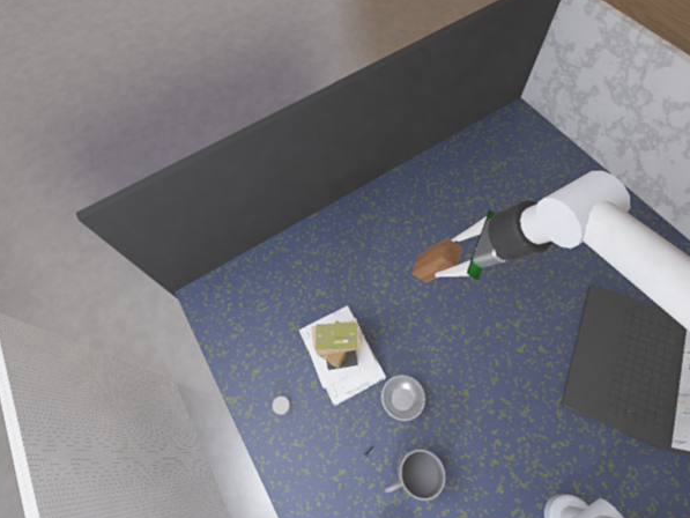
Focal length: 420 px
depth from camera for pixel (627, 417)
Use cm. Answer in JSON.
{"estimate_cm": 92.3}
Need depth of the laptop seen at (639, 374) from the camera. Use cm. Answer in JSON.
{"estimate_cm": 96.0}
Is the block seen at (437, 259) nearer to the camera than the mug seen at (420, 475), or the other way round? Answer in JSON.
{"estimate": "block"}
Checking: how far is pixel (62, 450) from my camera right now in cm? Answer in JSON.
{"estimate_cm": 82.8}
Camera-to-pixel (324, 356) range in cm? Answer in JSON.
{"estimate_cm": 91.5}
What's the camera depth reading for the card seen at (336, 335) in cm? Answer in JSON.
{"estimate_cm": 85.6}
Could you check which is nearer to the camera, pixel (601, 189) or pixel (551, 182)? Answer in JSON.
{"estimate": "pixel (601, 189)"}
